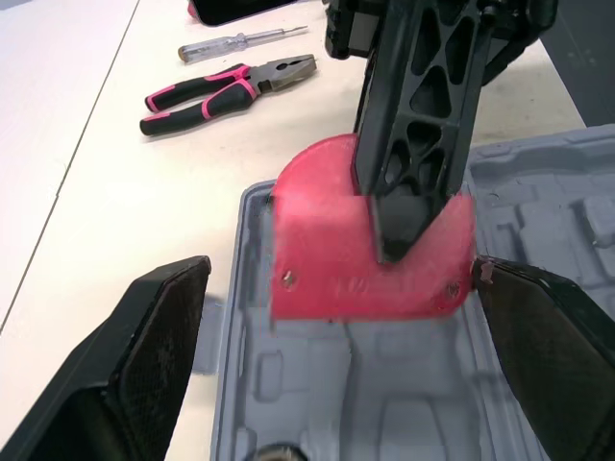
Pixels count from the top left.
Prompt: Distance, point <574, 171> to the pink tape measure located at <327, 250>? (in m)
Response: approx. 0.173 m

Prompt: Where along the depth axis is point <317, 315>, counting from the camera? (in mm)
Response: approx. 99 mm

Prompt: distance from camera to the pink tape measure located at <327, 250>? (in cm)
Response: approx. 9.7 cm

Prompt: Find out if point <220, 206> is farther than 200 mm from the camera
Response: yes

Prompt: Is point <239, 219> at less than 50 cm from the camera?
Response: yes

